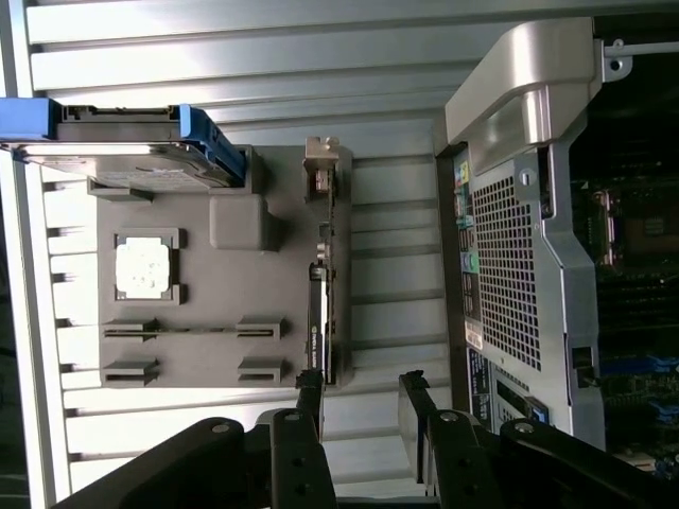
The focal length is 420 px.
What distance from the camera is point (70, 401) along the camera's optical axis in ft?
1.210

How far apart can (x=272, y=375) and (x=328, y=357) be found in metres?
0.079

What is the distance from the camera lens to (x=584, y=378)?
0.200 metres

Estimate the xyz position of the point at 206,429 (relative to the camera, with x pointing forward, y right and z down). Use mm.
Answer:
(96, -31, 39)

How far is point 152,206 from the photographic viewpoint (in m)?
0.357

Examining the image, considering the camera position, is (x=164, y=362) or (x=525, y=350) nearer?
(x=525, y=350)

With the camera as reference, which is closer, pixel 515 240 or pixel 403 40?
pixel 515 240

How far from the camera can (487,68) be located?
228 millimetres

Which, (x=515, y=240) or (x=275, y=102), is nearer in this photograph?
(x=515, y=240)

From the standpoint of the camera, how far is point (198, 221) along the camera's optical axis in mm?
359

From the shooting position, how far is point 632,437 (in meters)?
0.353

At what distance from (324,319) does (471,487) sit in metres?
0.214

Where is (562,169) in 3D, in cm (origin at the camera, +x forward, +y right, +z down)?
(21.4, 11.6, -4.7)

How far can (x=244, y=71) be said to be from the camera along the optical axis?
363 millimetres

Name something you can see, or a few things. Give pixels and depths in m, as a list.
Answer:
- holder tray [202, 367]: 0.360 m
- gpu [323, 306]: 0.285 m

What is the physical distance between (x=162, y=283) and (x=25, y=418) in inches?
7.13

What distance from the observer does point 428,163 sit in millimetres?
365

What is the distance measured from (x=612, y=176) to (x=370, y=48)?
0.765 feet
